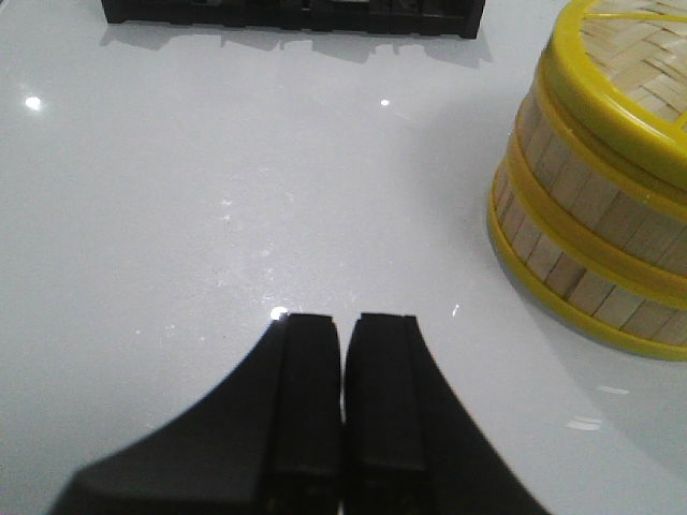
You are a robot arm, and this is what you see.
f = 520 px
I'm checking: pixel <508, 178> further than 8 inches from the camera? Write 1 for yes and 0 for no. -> 1
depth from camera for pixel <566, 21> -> 12.9 inches
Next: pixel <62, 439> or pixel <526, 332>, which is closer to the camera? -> Pixel <62, 439>
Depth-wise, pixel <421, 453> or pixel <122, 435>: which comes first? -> Pixel <421, 453>
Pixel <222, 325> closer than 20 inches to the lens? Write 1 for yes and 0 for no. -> 1
